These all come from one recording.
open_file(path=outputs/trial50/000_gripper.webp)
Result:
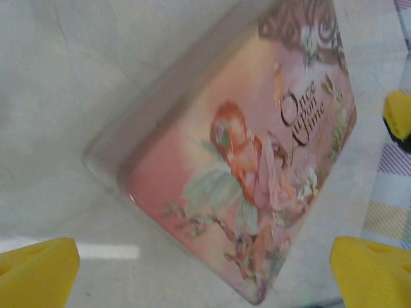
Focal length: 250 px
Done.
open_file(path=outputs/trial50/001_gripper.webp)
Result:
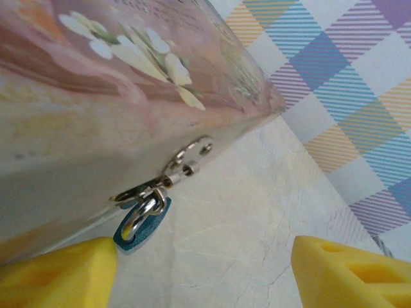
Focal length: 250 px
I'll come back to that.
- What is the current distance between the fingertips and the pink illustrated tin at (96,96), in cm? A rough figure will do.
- approximately 7 centimeters
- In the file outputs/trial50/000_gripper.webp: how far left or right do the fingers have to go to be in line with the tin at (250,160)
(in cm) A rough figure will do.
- right by 3 centimeters
